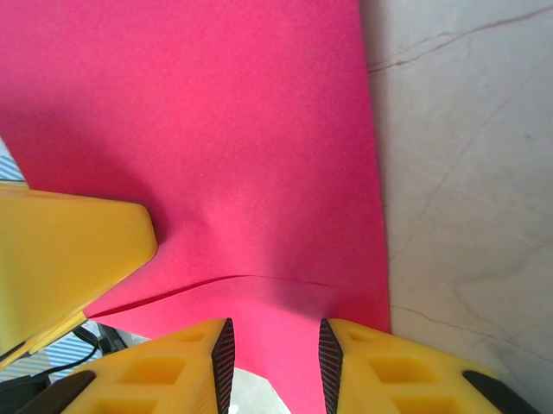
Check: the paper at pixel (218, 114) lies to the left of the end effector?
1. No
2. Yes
2
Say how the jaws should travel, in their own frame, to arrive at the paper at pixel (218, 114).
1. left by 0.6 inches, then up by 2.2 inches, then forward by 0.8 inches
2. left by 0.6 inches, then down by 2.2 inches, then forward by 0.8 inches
1
